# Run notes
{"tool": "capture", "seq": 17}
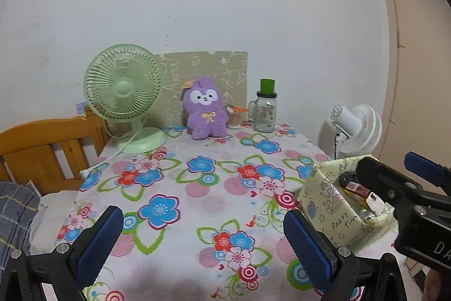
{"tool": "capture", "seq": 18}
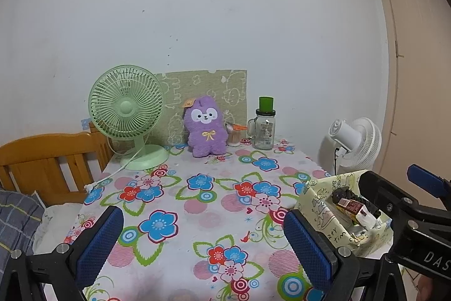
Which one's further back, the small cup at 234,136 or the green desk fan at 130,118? The small cup.
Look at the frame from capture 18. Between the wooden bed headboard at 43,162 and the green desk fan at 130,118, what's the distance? 0.589 metres.
